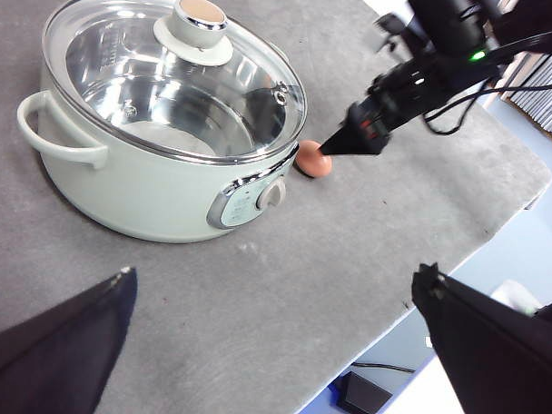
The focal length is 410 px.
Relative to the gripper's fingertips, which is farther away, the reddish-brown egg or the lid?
The reddish-brown egg.
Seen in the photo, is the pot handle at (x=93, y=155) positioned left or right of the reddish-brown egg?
Left.
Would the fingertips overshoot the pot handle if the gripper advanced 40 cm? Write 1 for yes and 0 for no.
1
